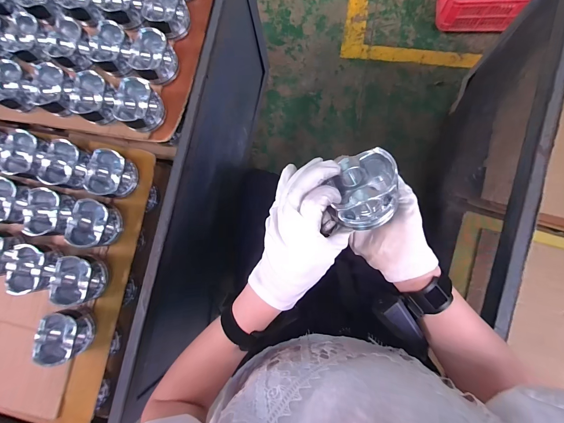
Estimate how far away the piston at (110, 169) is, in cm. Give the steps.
Edges: (85, 176), (138, 176)
Real size ≈ 9.7 cm
Apparent size = 138 − 85 = 53 px
Focal length ≈ 270 px
Depth = focal length × real size ÷ apparent size = 270 × 9.7 ÷ 53 = 49.4 cm
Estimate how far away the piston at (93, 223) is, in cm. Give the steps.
Edges: (66, 224), (123, 224)
Real size ≈ 10.2 cm
Apparent size = 123 − 66 = 57 px
Depth = focal length × real size ÷ apparent size = 270 × 10.2 ÷ 57 = 48.3 cm
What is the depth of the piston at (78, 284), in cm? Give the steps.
Edges: (50, 281), (108, 281)
Real size ≈ 10.0 cm
Apparent size = 108 − 50 = 58 px
Depth = focal length × real size ÷ apparent size = 270 × 10.0 ÷ 58 = 46.6 cm
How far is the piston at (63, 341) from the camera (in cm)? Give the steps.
Edges: (33, 338), (94, 338)
Real size ≈ 10.2 cm
Apparent size = 94 − 33 = 61 px
Depth = focal length × real size ÷ apparent size = 270 × 10.2 ÷ 61 = 45.1 cm
